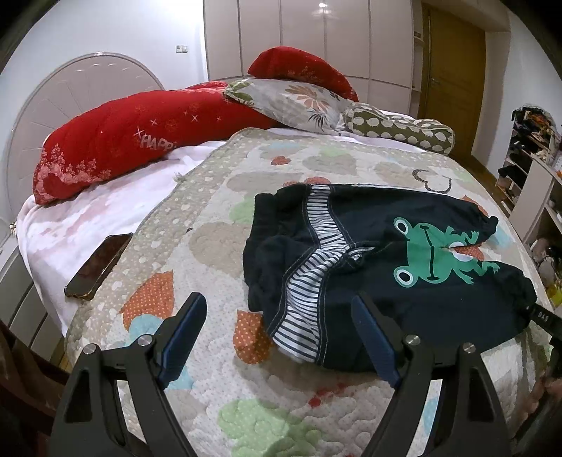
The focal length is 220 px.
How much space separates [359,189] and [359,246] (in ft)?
0.426

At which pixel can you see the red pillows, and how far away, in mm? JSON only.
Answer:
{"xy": [123, 141], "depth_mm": 473}

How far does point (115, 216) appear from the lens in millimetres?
374

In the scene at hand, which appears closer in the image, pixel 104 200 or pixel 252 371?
pixel 252 371

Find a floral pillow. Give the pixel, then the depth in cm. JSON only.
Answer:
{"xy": [295, 102], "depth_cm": 61.0}

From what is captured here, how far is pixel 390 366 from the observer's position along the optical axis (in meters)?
0.062

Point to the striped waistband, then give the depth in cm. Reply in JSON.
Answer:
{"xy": [309, 281], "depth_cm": 21.8}

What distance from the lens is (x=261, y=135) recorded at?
621 mm

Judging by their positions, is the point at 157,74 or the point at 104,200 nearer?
the point at 104,200

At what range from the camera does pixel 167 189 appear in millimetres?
433

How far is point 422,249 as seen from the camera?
25.4 centimetres

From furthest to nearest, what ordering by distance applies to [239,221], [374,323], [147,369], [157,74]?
[157,74] → [239,221] → [374,323] → [147,369]

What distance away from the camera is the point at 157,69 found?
117.8cm

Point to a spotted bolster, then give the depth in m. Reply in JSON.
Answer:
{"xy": [400, 130], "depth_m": 0.586}

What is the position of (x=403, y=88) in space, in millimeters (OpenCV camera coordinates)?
(1197, -1421, 1462)

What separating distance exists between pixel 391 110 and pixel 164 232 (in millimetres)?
2254

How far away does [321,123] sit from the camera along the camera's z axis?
0.635 m

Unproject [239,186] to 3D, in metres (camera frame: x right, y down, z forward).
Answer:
(-0.077, -0.096, 0.409)

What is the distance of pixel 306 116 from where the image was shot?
626mm

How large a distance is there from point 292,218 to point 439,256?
22.2cm

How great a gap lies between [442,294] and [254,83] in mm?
764

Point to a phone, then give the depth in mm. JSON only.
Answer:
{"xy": [98, 267], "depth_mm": 253}
